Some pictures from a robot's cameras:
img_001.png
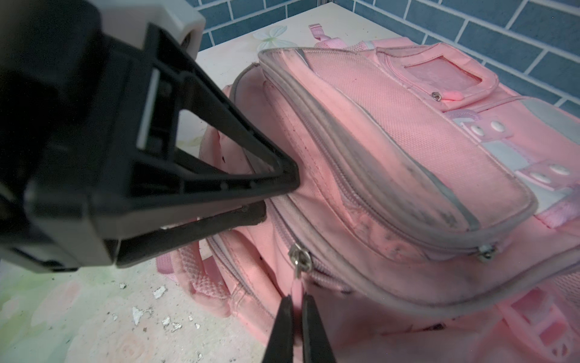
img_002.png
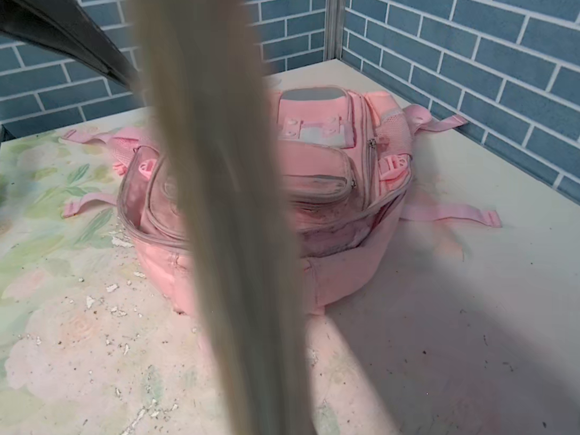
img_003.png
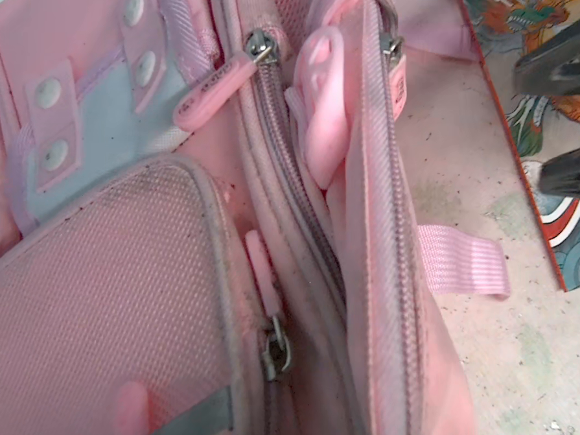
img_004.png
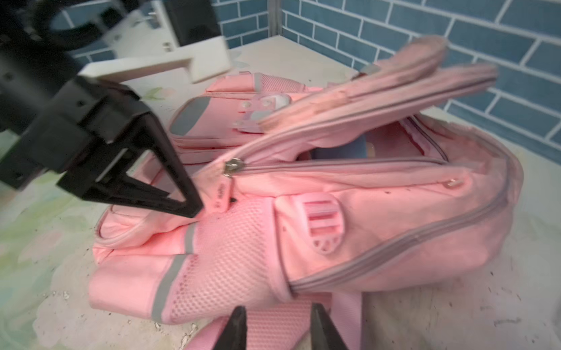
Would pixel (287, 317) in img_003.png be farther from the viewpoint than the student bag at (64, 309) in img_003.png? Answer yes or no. no
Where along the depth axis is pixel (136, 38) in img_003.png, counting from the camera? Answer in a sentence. Its depth is about 20.3 centimeters.
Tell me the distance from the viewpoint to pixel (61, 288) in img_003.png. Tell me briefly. Roughly 18.0 centimeters.
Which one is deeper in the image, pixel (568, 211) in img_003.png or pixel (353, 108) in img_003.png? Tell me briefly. Looks like pixel (568, 211) in img_003.png.
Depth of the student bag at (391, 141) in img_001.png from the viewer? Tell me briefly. Roughly 13.4 centimeters.
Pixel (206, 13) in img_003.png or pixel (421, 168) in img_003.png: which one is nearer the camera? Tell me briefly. Pixel (206, 13) in img_003.png, it seems.
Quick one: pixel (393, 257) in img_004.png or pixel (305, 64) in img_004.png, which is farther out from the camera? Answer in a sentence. It's pixel (305, 64) in img_004.png.
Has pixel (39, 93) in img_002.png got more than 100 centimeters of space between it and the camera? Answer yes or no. no
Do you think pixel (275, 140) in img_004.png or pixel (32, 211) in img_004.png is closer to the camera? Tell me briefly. Going with pixel (275, 140) in img_004.png.
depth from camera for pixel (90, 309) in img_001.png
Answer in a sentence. The camera is 20.1 centimeters from pixel (90, 309) in img_001.png.
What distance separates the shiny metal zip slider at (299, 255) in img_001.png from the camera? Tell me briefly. 10.2 centimeters or so.
